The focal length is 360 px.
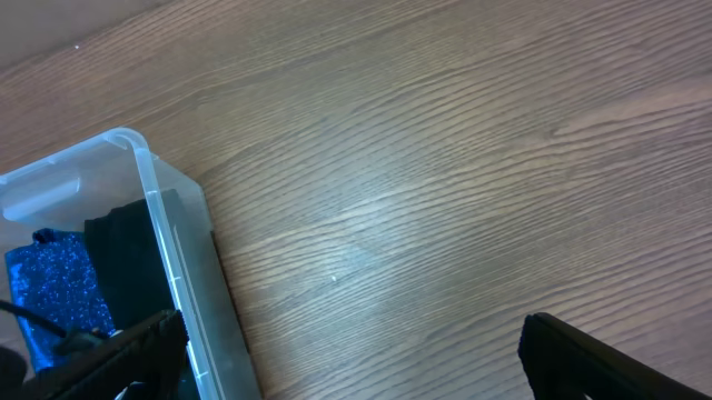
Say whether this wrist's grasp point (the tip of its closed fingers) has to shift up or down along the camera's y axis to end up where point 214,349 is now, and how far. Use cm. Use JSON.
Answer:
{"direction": "down", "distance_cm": 10.6}

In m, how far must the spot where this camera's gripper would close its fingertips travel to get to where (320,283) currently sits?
0.334

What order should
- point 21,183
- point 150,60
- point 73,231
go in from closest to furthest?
1. point 21,183
2. point 73,231
3. point 150,60

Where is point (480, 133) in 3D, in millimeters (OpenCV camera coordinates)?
(152, -77, 432)

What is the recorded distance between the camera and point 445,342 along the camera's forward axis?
39.5cm

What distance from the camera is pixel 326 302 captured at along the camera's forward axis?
0.416m

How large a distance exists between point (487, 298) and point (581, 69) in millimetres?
297

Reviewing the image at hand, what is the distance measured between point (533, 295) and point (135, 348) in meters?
0.408

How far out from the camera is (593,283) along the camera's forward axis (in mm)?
389

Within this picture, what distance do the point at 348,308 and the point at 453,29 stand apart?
37.0cm

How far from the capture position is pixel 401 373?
394mm

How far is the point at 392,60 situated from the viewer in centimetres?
46.1

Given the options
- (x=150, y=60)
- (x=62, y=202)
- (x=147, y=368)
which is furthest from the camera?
(x=150, y=60)

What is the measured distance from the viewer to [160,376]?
8.4cm

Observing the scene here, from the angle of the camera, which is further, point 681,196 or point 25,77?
point 25,77

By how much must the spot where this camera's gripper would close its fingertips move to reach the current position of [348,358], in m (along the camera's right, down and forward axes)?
(-0.004, 0.144, 0.308)

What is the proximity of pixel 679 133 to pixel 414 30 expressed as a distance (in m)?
0.330

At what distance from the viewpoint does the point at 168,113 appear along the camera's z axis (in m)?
0.482

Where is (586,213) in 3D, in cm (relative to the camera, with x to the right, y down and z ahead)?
(26.3, 1.7, 40.2)

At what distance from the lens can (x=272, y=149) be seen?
45.7 centimetres

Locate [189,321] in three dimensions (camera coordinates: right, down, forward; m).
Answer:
(-0.135, 0.102, 0.296)

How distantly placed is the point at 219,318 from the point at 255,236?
4.01 inches

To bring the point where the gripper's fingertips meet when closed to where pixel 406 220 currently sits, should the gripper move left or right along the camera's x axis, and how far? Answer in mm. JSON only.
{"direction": "right", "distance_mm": 63}

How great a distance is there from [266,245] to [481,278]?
0.827 feet

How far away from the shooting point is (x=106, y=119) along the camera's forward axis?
49.1 cm

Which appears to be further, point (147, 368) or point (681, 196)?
point (681, 196)

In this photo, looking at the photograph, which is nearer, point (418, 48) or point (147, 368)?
point (147, 368)
